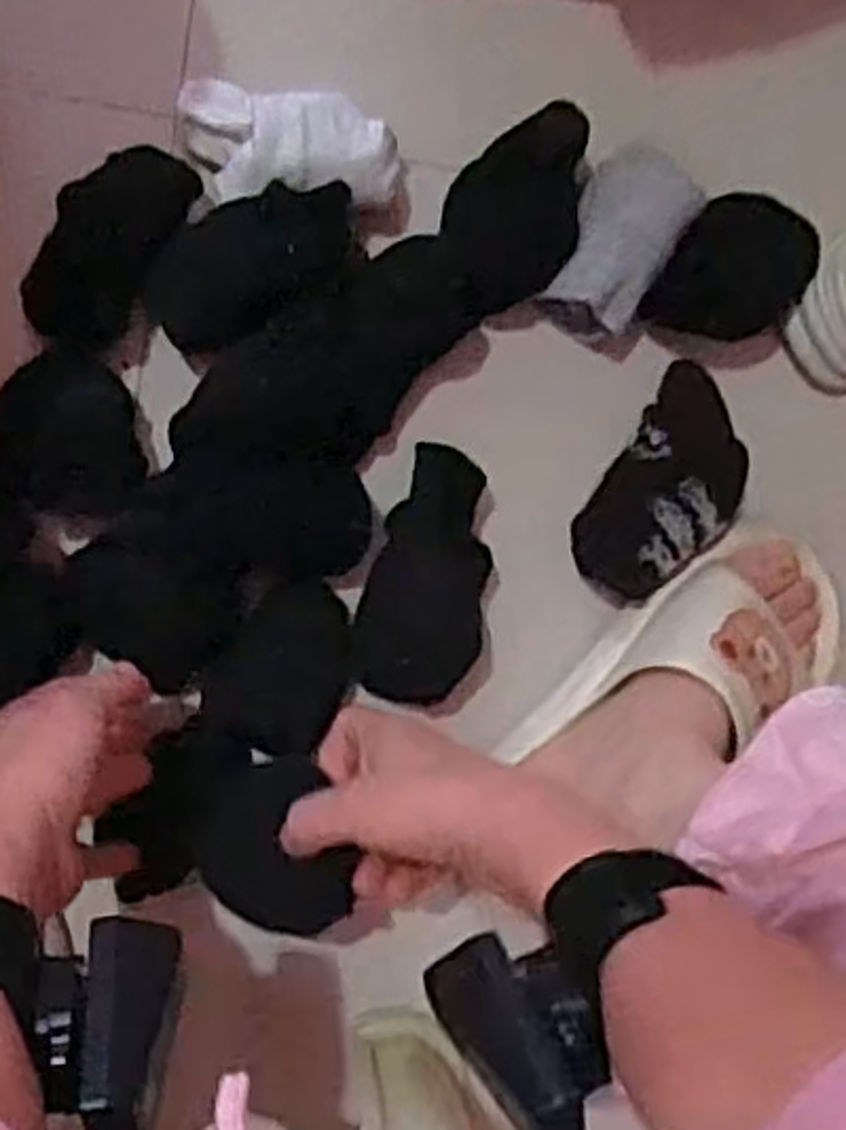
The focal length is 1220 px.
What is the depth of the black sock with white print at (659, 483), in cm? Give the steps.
Edges: (718, 385), (593, 588)
True span ≈ 12.5 cm
Apparent span = sqrt((718 - 593)^2 + (588 - 385)^2) = 238 px
Distance from the camera = focal length * true span / apparent span = 1220 * 12.5 / 238 = 64.1 cm
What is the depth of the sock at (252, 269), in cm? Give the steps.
Edges: (151, 321), (350, 190)
True span ≈ 12.2 cm
Apparent span = sqrt((350 - 151)^2 + (321 - 190)^2) = 238 px
Distance from the camera = focal length * true span / apparent span = 1220 * 12.2 / 238 = 62.5 cm
